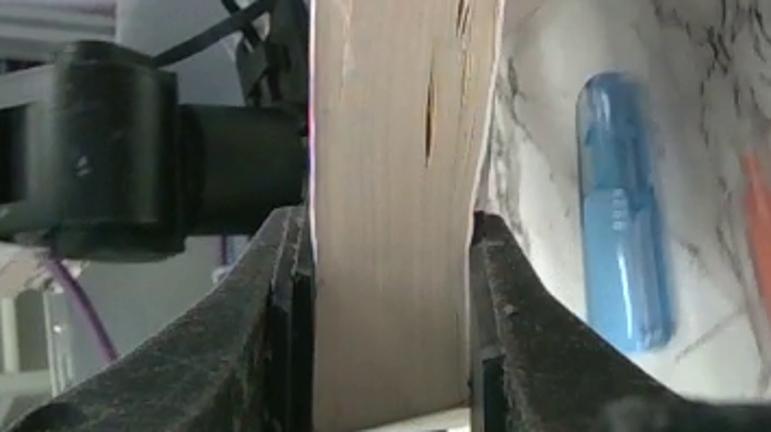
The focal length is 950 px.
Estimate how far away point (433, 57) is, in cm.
12.2
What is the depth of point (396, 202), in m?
0.123
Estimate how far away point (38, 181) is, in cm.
36.8
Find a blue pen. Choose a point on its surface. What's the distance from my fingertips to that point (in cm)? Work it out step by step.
Where the fingertips would meet: pixel (399, 229), depth ~ 14.9 cm
Blue pen: pixel (622, 222), depth ~ 28.3 cm
Forward = object depth - fingertip depth = 28.3 - 14.9 = 13.4 cm
Right of the fingertips ~ 6.2 cm
Down from the fingertips ~ 1.5 cm
Total distance = sqrt(forward**2 + right**2 + down**2) = sqrt(13.4**2 + 6.2**2 + 1.5**2) = 14.8 cm
